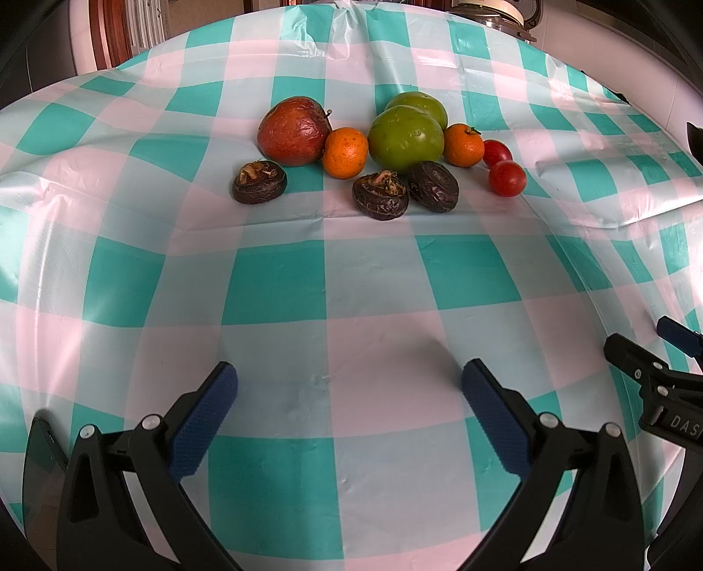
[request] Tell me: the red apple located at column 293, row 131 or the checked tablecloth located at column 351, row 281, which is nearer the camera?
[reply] the checked tablecloth
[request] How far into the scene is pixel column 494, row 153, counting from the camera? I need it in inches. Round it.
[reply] 8 in
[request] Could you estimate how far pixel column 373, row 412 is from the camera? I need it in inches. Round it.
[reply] 4 in
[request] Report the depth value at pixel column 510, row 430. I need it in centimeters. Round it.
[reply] 6 cm
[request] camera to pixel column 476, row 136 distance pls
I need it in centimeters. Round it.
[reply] 20 cm
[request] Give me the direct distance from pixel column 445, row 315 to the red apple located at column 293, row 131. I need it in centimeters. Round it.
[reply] 17 cm
